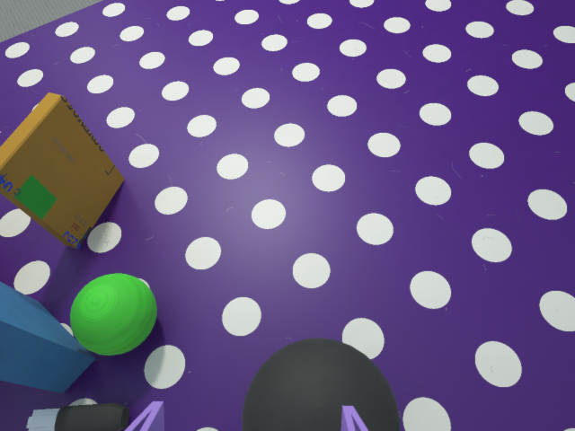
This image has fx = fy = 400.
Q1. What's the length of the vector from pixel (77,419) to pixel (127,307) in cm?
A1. 6.0 cm.

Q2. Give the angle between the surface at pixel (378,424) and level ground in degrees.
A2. 40°.

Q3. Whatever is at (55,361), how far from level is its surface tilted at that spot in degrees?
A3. 90°.

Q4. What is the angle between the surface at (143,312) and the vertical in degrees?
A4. 22°.

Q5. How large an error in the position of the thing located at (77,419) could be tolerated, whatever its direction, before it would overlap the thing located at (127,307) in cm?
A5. 2.3 cm.

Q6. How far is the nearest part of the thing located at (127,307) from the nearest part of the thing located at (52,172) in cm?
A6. 4.7 cm.

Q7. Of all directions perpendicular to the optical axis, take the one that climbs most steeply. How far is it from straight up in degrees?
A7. 59°.

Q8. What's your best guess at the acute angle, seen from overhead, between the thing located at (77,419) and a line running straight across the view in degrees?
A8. 3°.

